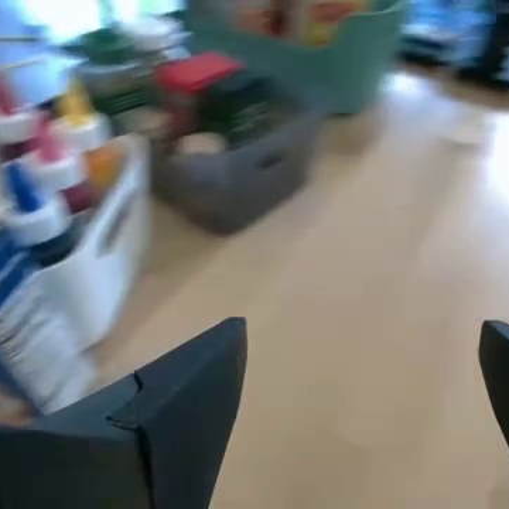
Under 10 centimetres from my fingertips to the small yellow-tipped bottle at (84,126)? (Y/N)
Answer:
N
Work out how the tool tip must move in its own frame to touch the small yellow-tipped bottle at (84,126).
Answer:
left 16.0 centimetres, then up 3.6 centimetres, then forward 20.3 centimetres
